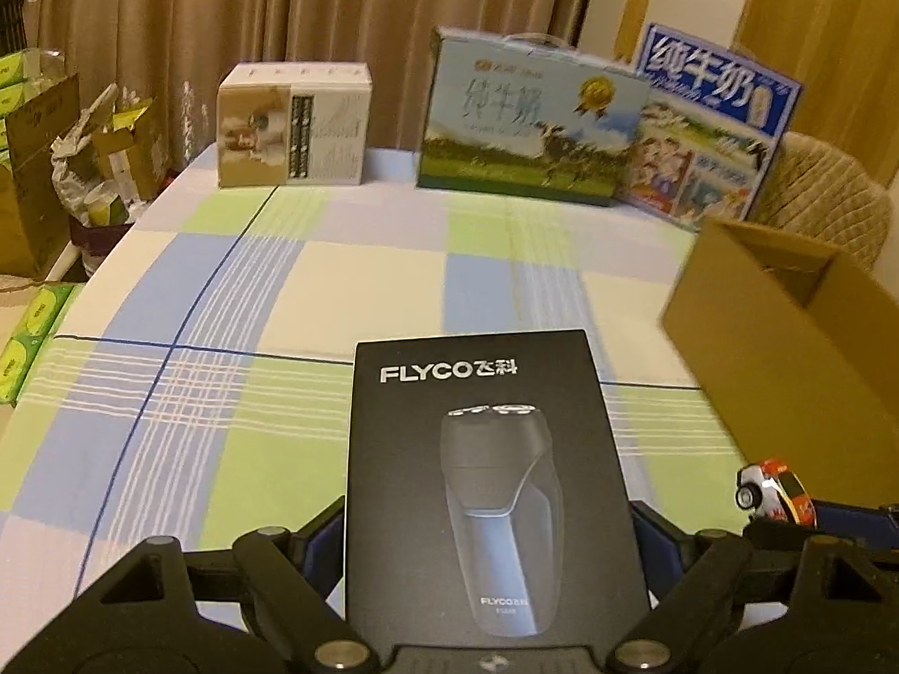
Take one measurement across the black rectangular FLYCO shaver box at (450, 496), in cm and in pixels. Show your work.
True size ≈ 7.5 cm
Edge pixels: (347, 496), (626, 496)
Size in the image = 626 − 347 = 279 px
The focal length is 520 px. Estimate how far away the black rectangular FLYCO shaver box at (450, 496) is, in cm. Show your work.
Distance from the camera = focal length × true size / size in the image = 520 × 7.5 / 279 = 14.0 cm
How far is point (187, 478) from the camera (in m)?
0.28
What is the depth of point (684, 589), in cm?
7.7
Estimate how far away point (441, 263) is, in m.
0.50
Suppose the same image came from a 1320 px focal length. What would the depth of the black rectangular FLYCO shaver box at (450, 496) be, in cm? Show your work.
Distance from the camera = focal length × true size / size in the image = 1320 × 7.5 / 279 = 35.5 cm
